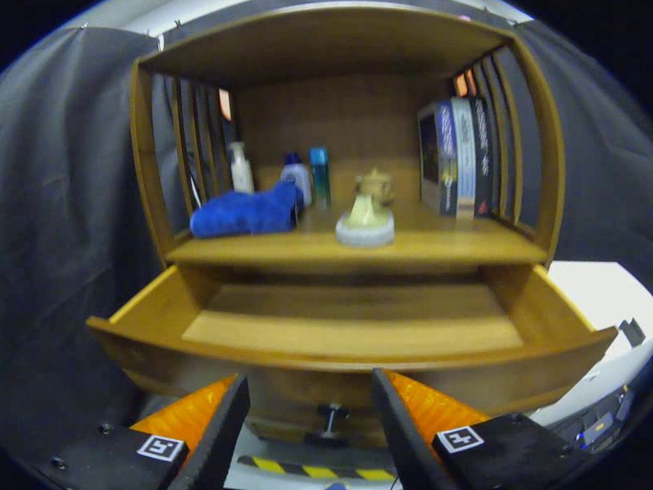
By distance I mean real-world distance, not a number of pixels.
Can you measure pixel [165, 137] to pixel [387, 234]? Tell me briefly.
Straight-line distance, pixel [165, 137] to pixel [387, 234]: 1.149 m.
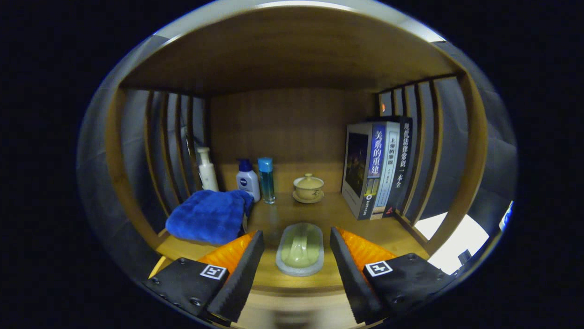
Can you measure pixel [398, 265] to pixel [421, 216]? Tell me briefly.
Straight-line distance, pixel [398, 265] to pixel [421, 216]: 0.281 m.
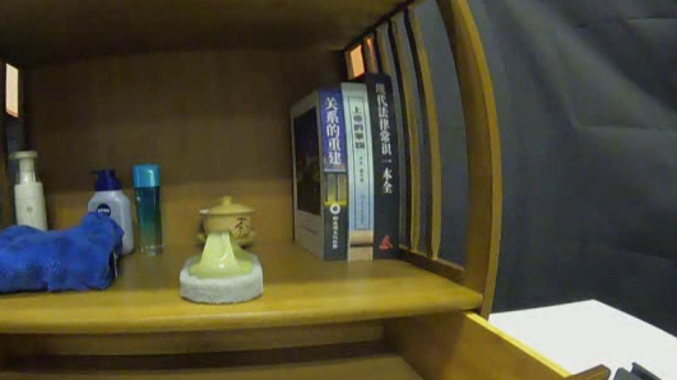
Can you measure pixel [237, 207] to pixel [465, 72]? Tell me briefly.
Straight-line distance, pixel [237, 207] to pixel [465, 72]: 0.385 m.
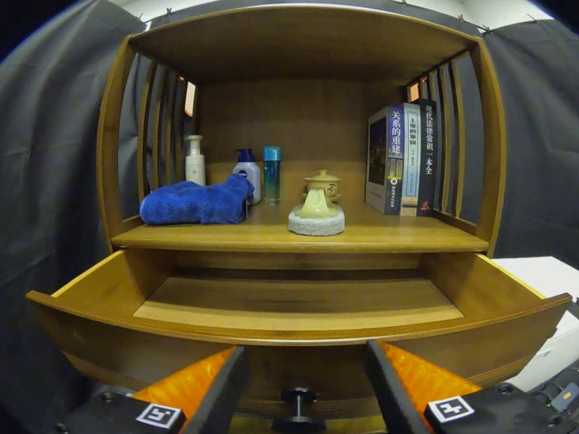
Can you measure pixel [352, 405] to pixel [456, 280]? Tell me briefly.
Straight-line distance, pixel [352, 405] to pixel [456, 280]: 0.311 m.
